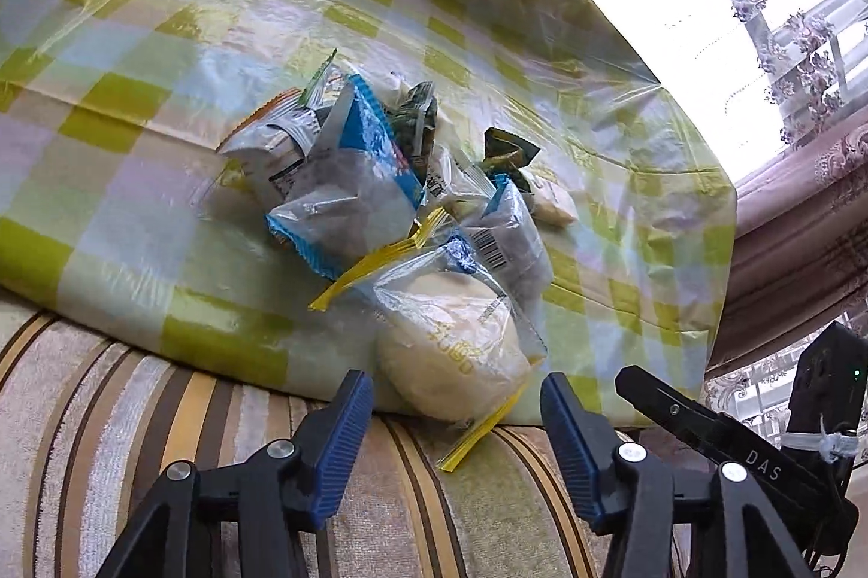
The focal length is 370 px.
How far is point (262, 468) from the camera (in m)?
0.065
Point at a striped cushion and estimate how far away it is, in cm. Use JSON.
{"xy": [482, 554], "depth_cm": 11.1}
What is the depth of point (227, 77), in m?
0.173
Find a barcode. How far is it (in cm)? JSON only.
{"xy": [482, 238], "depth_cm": 19.2}
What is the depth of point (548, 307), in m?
0.267
